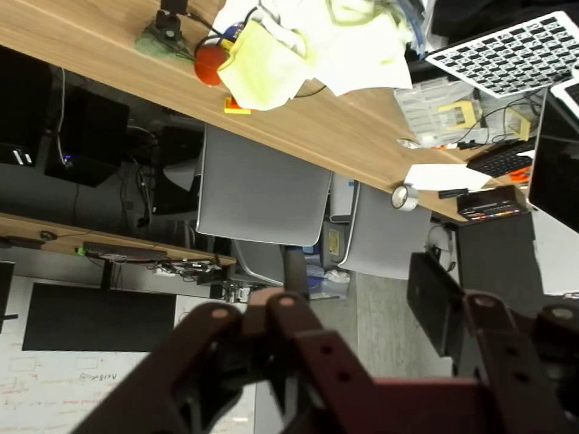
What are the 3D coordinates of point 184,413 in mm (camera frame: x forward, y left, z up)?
(91, 22, -41)

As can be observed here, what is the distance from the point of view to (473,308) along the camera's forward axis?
0.123m

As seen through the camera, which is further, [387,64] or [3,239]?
[3,239]

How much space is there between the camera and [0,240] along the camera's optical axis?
228.9 cm

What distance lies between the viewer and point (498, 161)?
1290 millimetres

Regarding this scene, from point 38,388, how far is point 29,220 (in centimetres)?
95.9

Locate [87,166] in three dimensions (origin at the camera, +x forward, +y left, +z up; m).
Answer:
(2.306, 1.061, 0.268)

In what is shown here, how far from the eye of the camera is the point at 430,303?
0.482 feet

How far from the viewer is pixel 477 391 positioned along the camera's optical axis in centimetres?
9.3

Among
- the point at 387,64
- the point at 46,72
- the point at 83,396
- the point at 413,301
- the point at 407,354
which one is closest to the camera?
the point at 413,301

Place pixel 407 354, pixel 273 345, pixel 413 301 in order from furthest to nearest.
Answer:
pixel 407 354, pixel 413 301, pixel 273 345

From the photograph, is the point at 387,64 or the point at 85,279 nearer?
the point at 387,64

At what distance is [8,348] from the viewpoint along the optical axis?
7.592ft

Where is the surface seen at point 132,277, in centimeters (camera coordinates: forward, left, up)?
(281.8, 101.0, -39.0)

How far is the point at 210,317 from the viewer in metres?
0.115

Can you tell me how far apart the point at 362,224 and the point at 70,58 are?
106.5cm

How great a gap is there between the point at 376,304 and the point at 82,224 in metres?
2.247

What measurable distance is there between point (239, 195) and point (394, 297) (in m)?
2.616

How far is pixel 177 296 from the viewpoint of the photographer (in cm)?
295.5

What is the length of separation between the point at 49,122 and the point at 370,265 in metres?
1.803

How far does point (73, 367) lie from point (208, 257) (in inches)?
38.74

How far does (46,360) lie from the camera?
2.413 metres

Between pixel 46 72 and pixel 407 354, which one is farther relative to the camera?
pixel 407 354
